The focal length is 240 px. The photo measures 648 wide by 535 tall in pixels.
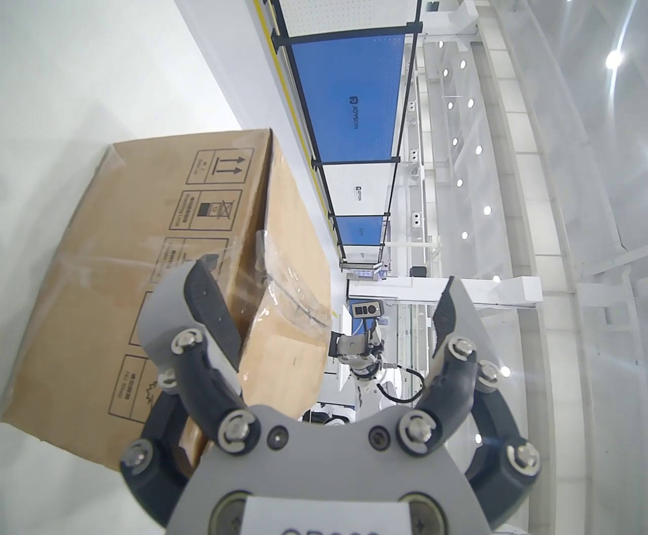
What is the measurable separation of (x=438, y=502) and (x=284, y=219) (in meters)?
0.203

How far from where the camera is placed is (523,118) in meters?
4.720

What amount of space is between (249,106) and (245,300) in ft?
6.156

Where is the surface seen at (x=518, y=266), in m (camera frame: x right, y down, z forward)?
(3.775, -0.018, 4.717)

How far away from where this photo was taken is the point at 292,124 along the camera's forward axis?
236.5 cm

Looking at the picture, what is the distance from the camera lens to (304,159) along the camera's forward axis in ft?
9.248

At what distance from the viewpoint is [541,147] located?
449.7 cm

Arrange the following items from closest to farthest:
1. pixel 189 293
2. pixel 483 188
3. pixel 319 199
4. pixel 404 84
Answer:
pixel 189 293
pixel 404 84
pixel 319 199
pixel 483 188

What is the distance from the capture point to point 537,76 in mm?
4377

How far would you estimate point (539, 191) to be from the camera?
14.464ft

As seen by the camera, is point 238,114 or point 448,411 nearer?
point 448,411

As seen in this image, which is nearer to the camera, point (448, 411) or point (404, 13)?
point (448, 411)

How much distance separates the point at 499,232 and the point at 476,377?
20.675 ft

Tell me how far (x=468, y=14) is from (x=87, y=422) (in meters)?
8.178

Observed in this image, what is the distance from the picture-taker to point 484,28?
17.040 ft

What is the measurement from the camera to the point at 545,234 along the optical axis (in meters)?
4.249

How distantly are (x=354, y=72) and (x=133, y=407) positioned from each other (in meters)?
2.671

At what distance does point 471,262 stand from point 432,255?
0.923 m

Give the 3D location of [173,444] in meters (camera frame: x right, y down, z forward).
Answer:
(-0.048, 0.054, 0.070)

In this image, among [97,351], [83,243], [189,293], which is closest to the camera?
[189,293]

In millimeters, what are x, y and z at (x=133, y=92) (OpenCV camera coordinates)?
(-201, -179, 231)

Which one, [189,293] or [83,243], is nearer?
[189,293]

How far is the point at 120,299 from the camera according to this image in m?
0.150
